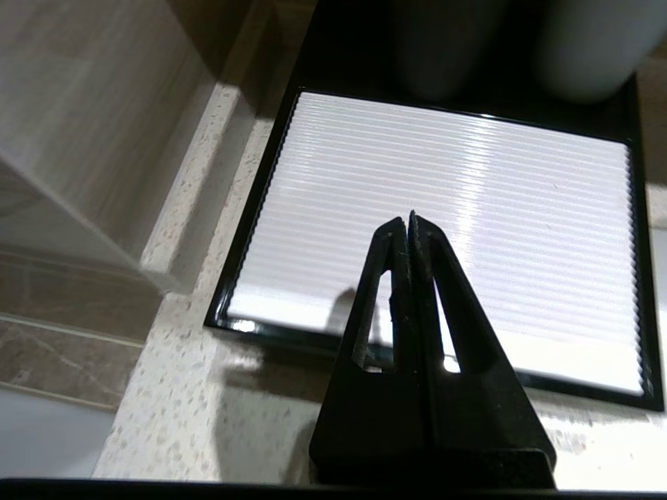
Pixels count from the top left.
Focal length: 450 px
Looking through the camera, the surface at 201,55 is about 29.5 centimetres away.
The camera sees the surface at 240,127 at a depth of 32.4 centimetres.
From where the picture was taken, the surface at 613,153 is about 25.3 centimetres away.
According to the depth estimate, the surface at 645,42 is 22.9 centimetres from the camera.
